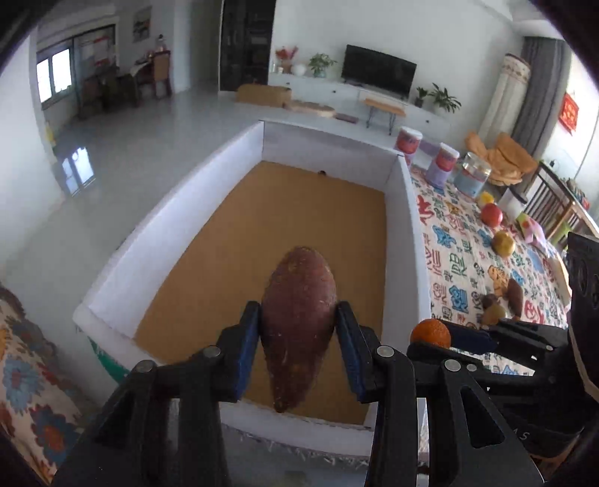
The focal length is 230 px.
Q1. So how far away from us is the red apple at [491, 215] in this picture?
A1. 44.8 cm.

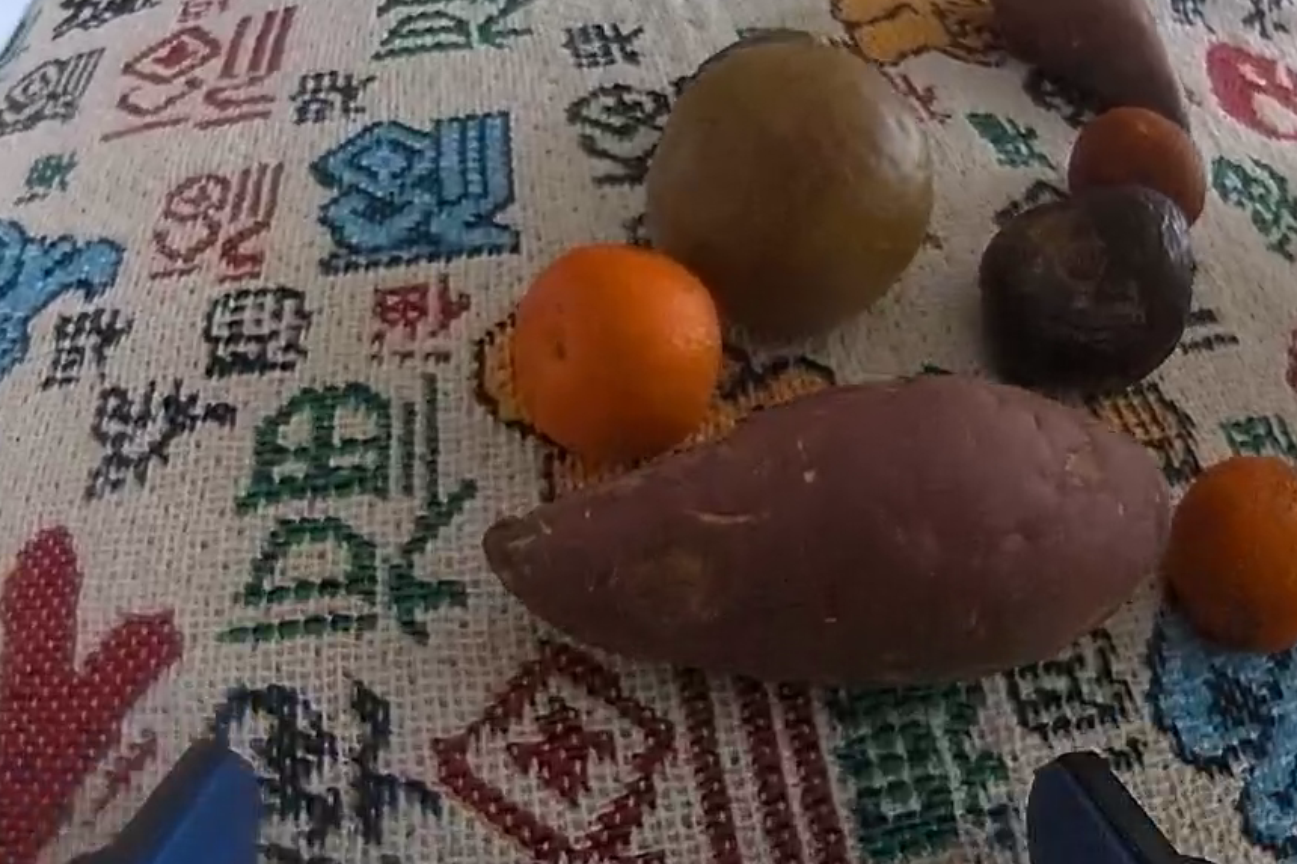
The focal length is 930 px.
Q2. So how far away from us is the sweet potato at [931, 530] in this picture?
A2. 10.6 cm.

